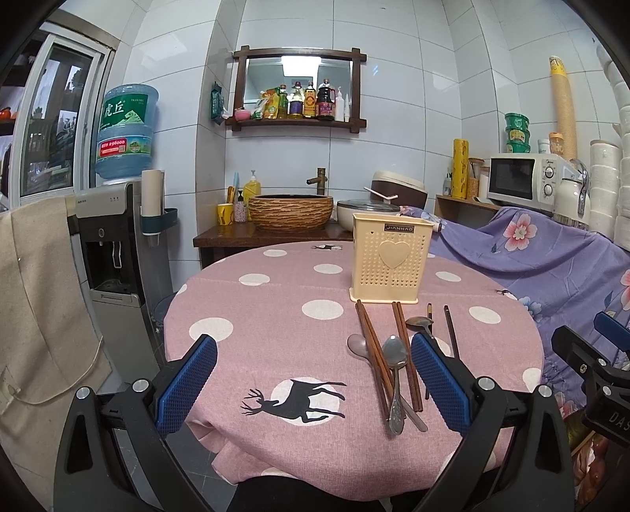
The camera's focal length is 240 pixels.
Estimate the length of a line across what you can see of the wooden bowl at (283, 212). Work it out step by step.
Physical size ≈ 34.3 cm
Opposite edges: (250, 212), (331, 212)
Apparent size = 331 − 250 = 81 px
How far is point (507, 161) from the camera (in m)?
0.796
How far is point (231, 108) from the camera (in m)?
1.105
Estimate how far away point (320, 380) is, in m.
0.254
